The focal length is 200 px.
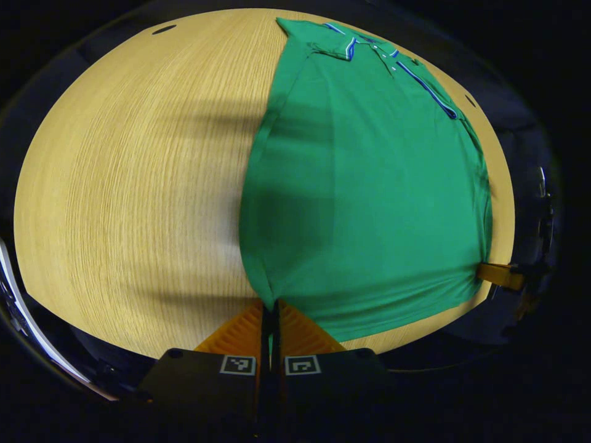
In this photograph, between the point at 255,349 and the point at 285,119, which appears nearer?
the point at 255,349

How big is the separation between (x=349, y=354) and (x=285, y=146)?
158mm

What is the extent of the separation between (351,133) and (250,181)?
0.338ft

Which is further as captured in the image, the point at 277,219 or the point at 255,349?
the point at 277,219

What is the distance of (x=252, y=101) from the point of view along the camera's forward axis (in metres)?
0.14

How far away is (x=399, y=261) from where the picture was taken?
17.6 centimetres

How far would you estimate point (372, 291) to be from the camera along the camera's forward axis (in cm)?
17.1

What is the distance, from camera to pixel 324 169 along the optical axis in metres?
0.15

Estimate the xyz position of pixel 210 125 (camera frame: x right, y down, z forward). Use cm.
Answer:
(-6.8, -9.2, 13.4)

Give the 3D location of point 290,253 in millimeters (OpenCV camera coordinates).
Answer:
(-4, 28, 151)

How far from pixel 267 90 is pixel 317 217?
0.451 ft

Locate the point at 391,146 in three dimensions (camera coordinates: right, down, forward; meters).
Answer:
(0.098, -0.084, 0.167)

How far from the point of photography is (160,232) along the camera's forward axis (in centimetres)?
12.6

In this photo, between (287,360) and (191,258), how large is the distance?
11.1cm

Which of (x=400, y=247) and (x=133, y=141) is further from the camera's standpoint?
(x=400, y=247)

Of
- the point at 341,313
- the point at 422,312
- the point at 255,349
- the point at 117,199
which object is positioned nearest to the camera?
the point at 255,349

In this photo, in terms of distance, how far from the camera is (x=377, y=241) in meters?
0.17

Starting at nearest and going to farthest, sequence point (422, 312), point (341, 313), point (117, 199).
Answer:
point (117, 199) → point (341, 313) → point (422, 312)

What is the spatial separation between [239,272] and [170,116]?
168 millimetres

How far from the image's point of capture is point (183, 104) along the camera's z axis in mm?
128

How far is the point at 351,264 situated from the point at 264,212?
0.293ft

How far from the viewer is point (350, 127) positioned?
15.7 centimetres

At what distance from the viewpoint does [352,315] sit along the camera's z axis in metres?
0.17
